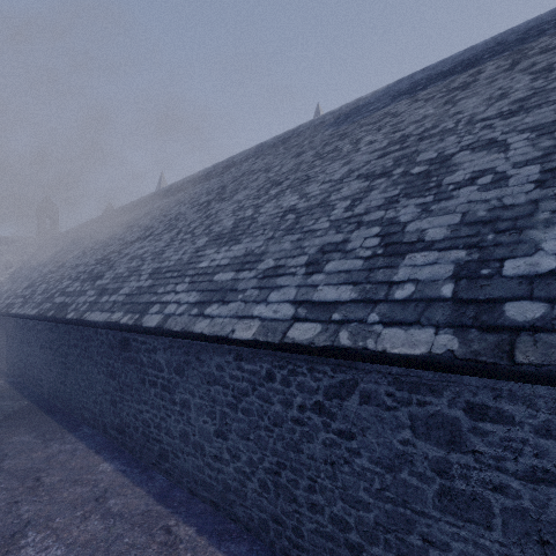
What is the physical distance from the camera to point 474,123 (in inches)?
248

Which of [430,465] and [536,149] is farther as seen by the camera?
[536,149]

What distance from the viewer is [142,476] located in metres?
6.83

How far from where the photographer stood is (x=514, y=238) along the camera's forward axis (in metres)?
3.99

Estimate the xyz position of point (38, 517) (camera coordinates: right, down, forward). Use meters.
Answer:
(-3.84, 3.84, 5.51)

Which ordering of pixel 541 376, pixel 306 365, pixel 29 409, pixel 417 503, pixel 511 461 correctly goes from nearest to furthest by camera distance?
1. pixel 541 376
2. pixel 511 461
3. pixel 417 503
4. pixel 306 365
5. pixel 29 409

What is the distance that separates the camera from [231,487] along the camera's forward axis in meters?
5.49

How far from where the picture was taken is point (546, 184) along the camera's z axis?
437 centimetres

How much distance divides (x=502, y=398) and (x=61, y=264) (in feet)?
66.1

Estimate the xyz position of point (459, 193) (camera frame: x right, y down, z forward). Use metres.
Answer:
(2.31, -1.09, 5.06)

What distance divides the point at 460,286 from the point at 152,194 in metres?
18.6

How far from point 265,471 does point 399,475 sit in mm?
1978

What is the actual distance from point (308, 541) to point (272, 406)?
1631mm

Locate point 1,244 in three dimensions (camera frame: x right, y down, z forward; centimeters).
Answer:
(-2365, -286, 2954)

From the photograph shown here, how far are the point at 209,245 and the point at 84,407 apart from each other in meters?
5.82

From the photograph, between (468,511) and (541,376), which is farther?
(468,511)

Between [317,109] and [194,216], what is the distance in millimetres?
27473

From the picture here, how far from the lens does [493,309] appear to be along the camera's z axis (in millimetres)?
3474

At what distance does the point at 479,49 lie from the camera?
9.19m

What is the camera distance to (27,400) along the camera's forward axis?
11929 millimetres

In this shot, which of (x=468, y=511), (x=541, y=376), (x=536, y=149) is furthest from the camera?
(x=536, y=149)

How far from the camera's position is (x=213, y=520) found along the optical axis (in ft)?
18.1

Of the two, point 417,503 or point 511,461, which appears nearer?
point 511,461
